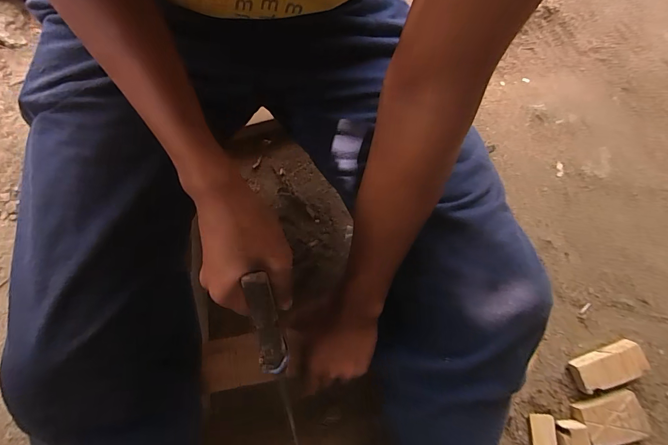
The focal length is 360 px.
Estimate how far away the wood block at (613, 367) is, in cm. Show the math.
Endpoints: (574, 382), (645, 354)
True size ≈ 11.4 cm
Size in the image = sqrt((645 - 574)^2 + (382 - 354)^2) = 76 px
Distance = focal length * true size / size in the image = 360 * 11.4 / 76 = 54.0 cm
